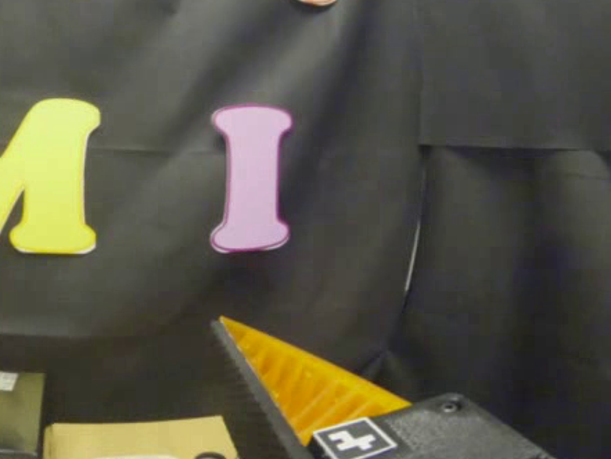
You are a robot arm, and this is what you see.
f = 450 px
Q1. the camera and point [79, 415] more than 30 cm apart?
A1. yes

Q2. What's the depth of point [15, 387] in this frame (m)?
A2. 0.479 m

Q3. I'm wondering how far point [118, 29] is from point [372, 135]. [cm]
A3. 57.6 cm

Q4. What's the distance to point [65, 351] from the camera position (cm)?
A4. 69.6 cm

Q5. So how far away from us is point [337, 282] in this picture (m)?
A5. 0.961 m

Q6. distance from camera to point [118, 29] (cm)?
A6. 66.0 cm

